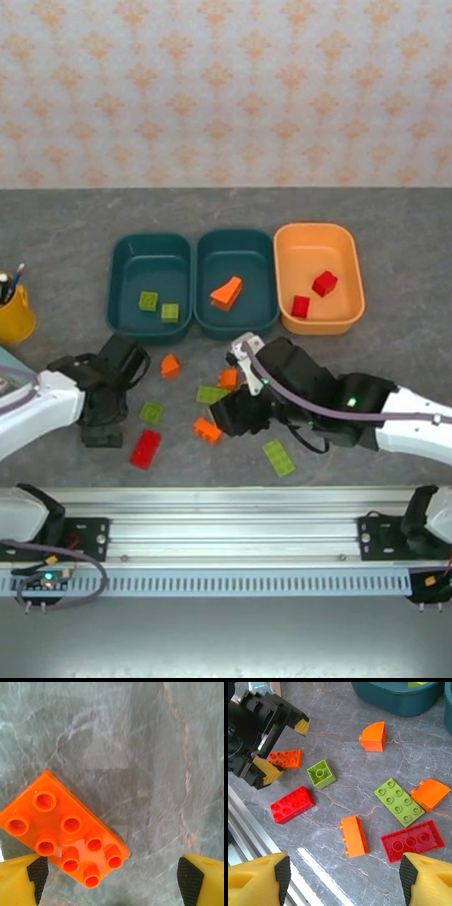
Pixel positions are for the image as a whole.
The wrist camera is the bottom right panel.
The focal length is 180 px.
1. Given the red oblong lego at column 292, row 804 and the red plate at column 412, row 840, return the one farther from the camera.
the red oblong lego
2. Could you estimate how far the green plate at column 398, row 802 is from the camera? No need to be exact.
24 centimeters
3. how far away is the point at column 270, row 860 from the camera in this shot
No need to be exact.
8 centimeters
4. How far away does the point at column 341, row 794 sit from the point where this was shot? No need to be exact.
28 centimeters
